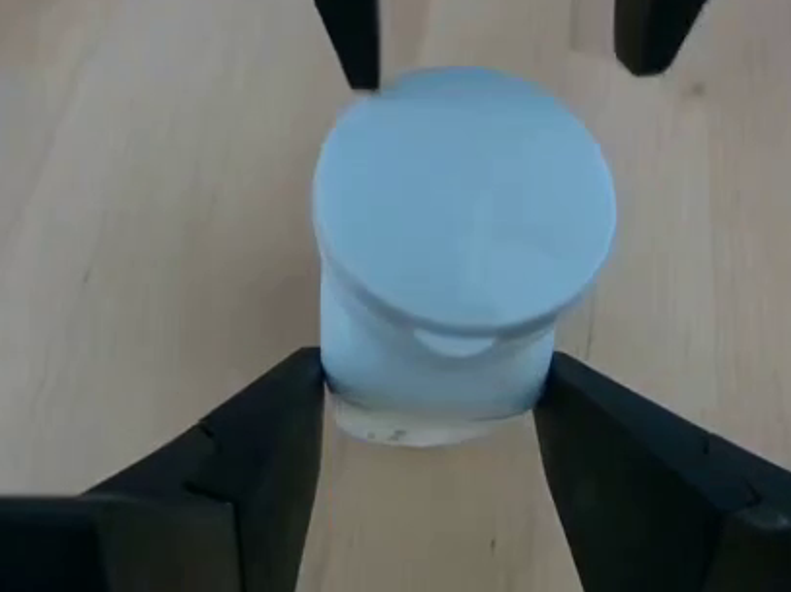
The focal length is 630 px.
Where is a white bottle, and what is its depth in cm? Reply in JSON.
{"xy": [465, 214], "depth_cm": 7.9}
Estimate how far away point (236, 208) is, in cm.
16.7
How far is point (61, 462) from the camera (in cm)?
14.0
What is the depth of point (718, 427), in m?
0.16
